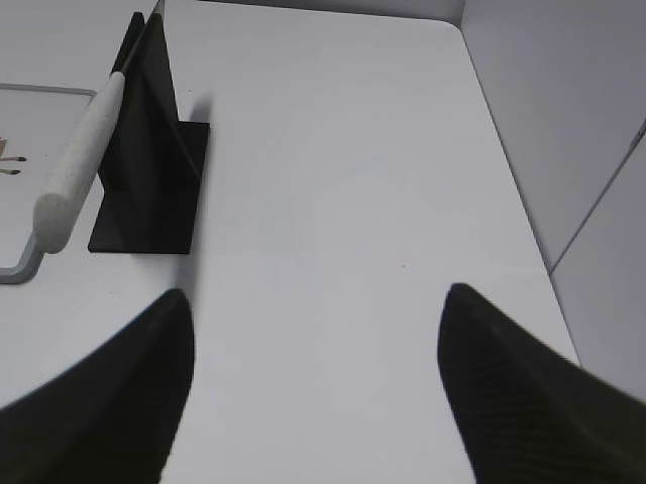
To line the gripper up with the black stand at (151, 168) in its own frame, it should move 12.6 centimeters to the left and 4.9 centimeters down.
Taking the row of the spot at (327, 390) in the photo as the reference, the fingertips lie above it.
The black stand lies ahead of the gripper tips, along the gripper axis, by 27.6 centimeters.
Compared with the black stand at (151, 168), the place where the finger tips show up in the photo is lower.
